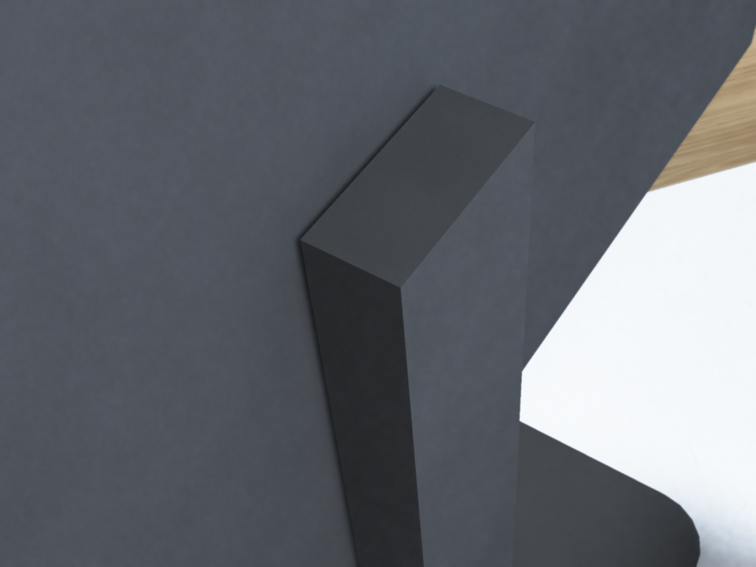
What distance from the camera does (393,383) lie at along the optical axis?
0.863 ft

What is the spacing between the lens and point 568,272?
0.437 meters

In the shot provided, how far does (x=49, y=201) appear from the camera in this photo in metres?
0.174

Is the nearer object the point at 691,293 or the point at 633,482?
the point at 633,482

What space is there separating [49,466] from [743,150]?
5.018ft

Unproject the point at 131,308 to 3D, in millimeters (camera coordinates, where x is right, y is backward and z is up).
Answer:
(-43, -203, -4)

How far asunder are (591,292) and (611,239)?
0.113m

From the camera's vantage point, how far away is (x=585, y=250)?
44.4 centimetres

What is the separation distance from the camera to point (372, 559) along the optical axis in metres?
0.352

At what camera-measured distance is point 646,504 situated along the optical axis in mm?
495

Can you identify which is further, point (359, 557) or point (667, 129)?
point (667, 129)

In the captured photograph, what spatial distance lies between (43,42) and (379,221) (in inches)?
3.87

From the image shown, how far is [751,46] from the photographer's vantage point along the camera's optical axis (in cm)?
174.1

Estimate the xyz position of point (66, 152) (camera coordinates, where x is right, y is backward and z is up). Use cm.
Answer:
(-4.6, -17.2, 1.9)

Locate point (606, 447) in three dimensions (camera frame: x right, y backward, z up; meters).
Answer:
(0.103, -0.526, -0.074)

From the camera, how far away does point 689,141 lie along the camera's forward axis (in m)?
1.626

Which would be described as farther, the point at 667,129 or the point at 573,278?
the point at 667,129

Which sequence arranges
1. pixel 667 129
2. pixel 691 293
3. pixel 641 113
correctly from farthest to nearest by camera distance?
pixel 691 293 → pixel 667 129 → pixel 641 113

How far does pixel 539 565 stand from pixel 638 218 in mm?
210

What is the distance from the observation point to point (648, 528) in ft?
1.602

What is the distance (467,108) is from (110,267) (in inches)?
4.05

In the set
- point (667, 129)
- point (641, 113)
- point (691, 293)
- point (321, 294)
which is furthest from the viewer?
point (691, 293)

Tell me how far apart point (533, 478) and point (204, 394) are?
29.5cm
